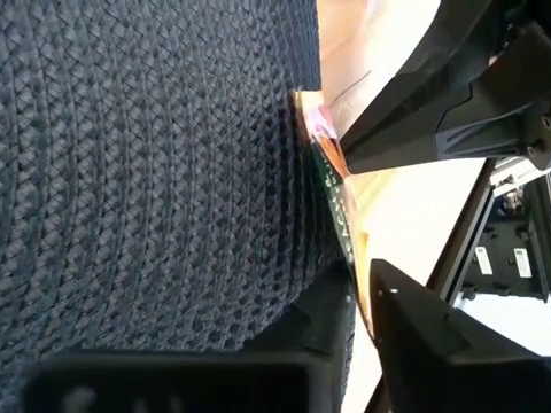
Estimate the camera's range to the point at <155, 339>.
101mm
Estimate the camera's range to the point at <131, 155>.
99mm
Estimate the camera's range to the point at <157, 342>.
101mm
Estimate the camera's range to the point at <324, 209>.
145mm
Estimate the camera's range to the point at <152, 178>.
102mm
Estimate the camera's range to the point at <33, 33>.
86mm
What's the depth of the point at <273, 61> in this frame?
132mm
